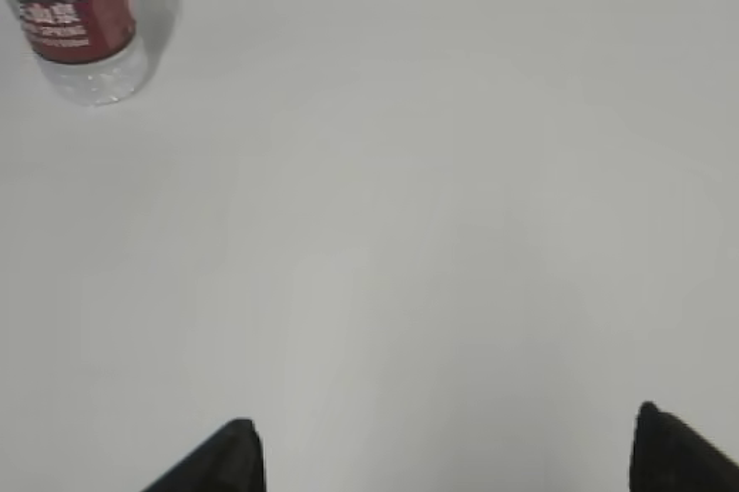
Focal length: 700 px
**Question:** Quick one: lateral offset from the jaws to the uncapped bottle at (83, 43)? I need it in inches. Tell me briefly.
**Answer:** Approximately 8.5 inches left.

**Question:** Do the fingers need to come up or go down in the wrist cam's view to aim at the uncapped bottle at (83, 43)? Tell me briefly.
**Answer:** Up, in its own frame.

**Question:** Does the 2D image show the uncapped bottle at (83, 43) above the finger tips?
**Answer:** Yes.

